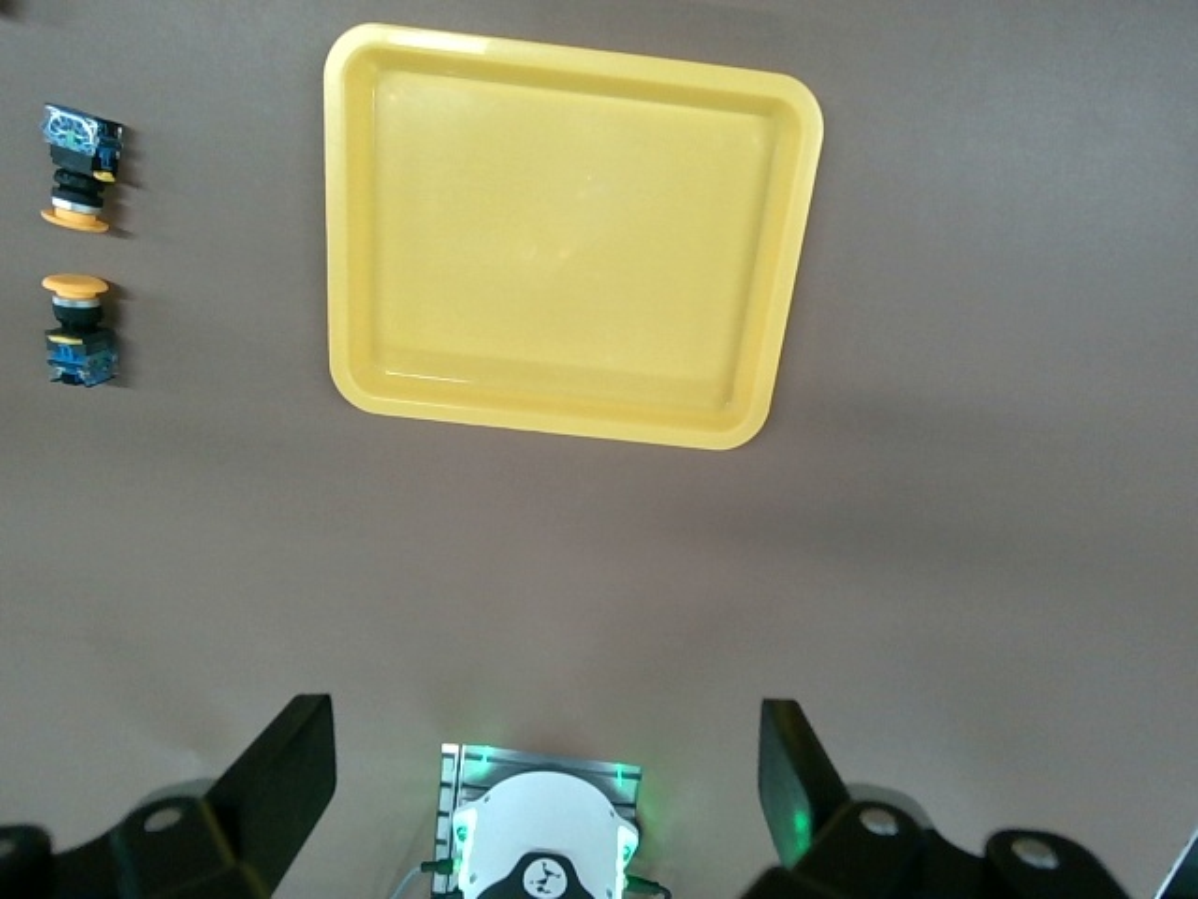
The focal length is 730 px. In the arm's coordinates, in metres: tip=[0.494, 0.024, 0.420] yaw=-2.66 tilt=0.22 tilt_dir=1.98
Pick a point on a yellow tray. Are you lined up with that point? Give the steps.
Yellow tray: at (573, 233)
Spot straight below the gripper: (591, 350)
Gap right in the image ≈ -0.011 m
Gap up in the image ≈ 0.088 m
Image right, in the arm's axes = (cos(yaw), sin(yaw)) = (cos(-2.66), sin(-2.66)) = (-0.886, -0.463)
Image up, in the arm's axes = (-sin(yaw), cos(yaw)) = (0.463, -0.886)
Move = gap right × image right + gap up × image up = -0.011 × (-0.886, -0.463) + 0.088 × (0.463, -0.886) = (0.050, -0.073) m
Goal = tip + move = (0.494, 0.024) + (0.050, -0.073) = (0.544, -0.049) m
Distance to move = √(0.050² + (-0.073)²) = 0.088 m
Lined up (within 0.02 m)? 0.088 ≥ 0.02, so no
